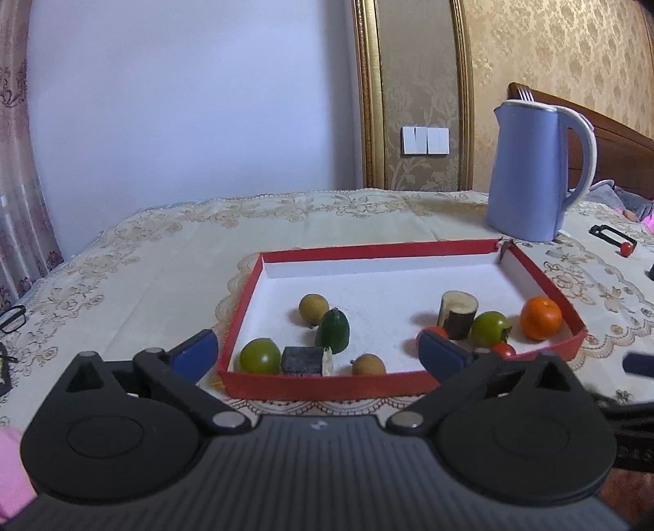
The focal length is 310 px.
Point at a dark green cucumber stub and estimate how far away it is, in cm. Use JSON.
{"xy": [334, 331], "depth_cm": 23.4}
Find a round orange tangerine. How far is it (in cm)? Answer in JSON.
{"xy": [540, 317], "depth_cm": 21.7}
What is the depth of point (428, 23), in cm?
70.9
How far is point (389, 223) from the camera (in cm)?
50.1
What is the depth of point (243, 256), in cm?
42.8
